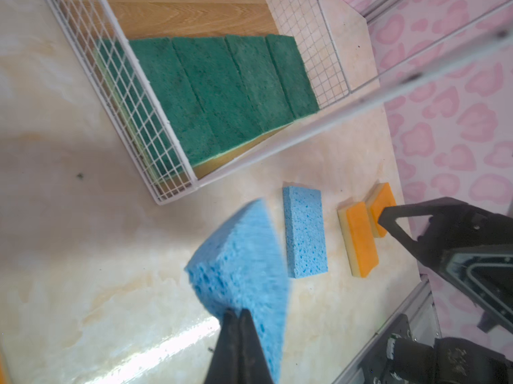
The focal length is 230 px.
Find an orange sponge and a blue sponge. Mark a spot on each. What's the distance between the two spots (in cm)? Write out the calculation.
Orange sponge: pixel (353, 215), depth ≈ 40.4 cm
Blue sponge: pixel (302, 200), depth ≈ 33.1 cm
Difference across the image ≈ 11.7 cm
Depth difference = 40.4 − 33.1 = 7.3 cm
Total distance = √(difference across the image² + depth difference²) = √(11.7² + 7.3²) = 13.8 cm
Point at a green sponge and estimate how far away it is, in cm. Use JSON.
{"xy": [283, 50], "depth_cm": 32.6}
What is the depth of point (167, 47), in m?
0.215
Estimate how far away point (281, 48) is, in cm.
32.1
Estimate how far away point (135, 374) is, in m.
0.188
